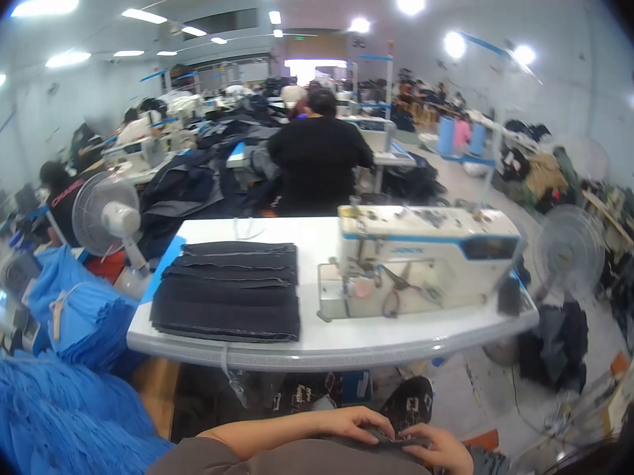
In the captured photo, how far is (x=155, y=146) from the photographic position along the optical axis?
1.23m

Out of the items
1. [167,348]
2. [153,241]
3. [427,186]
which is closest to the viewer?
[167,348]

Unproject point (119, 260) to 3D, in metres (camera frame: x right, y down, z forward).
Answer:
(-1.045, 0.120, 0.980)

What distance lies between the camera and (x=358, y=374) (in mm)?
967

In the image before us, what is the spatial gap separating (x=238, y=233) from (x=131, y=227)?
422 mm

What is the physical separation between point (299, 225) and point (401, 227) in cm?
44.0

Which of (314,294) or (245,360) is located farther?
(314,294)

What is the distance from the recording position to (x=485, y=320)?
1.692ft

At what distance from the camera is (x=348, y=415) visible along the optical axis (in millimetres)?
305

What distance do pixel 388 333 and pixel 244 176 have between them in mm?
1164

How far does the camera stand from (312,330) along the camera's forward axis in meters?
0.52

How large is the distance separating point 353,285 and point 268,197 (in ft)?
2.80

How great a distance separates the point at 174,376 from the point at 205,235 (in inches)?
19.29

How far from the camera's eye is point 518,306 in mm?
500

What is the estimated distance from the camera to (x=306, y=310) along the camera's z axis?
0.56 m

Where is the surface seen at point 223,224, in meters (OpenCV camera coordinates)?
(-0.326, -0.044, 0.811)

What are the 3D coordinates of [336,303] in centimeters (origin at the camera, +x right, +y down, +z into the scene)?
(4.8, 16.2, 58.1)

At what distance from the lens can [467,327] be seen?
505 millimetres

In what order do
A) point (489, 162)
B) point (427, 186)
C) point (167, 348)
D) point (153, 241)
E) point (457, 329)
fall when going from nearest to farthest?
point (167, 348), point (457, 329), point (489, 162), point (153, 241), point (427, 186)

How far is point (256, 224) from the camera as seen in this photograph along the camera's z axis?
2.702 feet

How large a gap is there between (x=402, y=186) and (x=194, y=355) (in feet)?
7.19

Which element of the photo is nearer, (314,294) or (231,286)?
(231,286)

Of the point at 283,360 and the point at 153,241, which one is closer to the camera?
the point at 283,360
